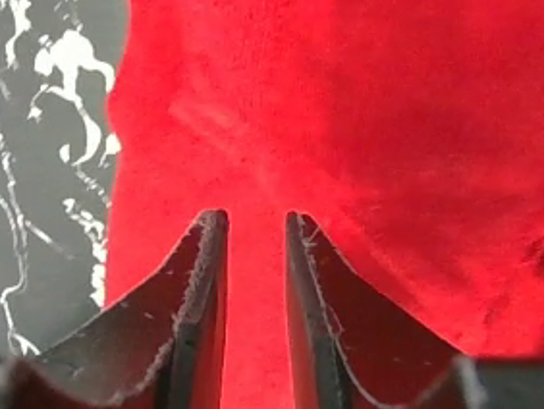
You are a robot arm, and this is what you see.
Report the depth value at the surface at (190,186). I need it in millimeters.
209
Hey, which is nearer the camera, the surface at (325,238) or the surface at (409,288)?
surface at (325,238)
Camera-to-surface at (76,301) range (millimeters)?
280
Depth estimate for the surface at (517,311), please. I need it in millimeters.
183
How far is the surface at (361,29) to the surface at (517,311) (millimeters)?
76
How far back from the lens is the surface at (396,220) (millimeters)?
184
